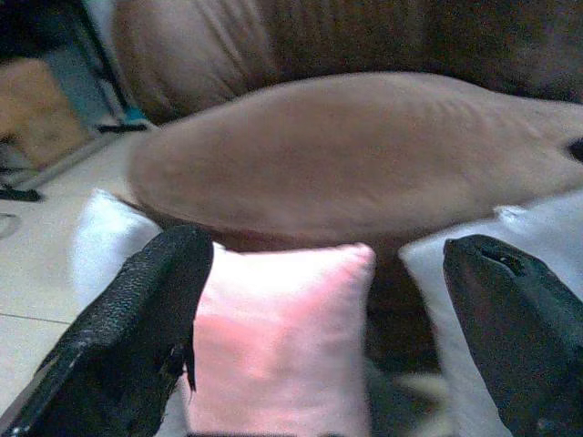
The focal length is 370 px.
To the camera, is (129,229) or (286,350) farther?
(129,229)

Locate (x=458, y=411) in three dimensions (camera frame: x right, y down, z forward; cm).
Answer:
(19.4, 22.8, 43.9)

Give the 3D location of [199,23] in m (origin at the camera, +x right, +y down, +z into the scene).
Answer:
(-0.192, -0.391, 0.731)

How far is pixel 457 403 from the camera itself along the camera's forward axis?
437 mm

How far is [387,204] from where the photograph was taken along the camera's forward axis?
410 millimetres

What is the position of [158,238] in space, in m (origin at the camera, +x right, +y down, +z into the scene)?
(-0.031, 0.004, 0.084)

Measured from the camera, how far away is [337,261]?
38.2 centimetres

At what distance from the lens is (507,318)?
73 millimetres

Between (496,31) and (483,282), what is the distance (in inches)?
24.76

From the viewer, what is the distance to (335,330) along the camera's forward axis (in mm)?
377

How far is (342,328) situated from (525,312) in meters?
0.326

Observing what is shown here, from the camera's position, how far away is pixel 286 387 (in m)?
0.394

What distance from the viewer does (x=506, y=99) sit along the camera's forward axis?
543 millimetres

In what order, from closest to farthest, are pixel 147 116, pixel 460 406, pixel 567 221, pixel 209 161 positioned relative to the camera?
1. pixel 567 221
2. pixel 460 406
3. pixel 209 161
4. pixel 147 116

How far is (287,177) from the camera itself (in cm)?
46.0

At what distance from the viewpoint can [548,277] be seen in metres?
0.072

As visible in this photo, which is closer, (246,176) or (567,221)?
(567,221)

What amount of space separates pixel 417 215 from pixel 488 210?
78 mm

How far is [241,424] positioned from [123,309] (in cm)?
42.6

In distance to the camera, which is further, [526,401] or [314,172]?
[314,172]

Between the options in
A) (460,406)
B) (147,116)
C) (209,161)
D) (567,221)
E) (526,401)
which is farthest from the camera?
(147,116)

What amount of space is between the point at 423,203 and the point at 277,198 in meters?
0.168

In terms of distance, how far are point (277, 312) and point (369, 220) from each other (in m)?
0.141
